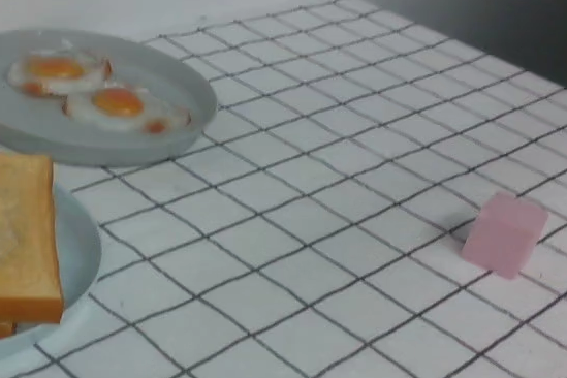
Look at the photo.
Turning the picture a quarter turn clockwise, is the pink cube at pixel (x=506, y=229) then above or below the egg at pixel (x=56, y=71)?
below

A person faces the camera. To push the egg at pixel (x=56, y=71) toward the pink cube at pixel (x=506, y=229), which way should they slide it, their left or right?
left

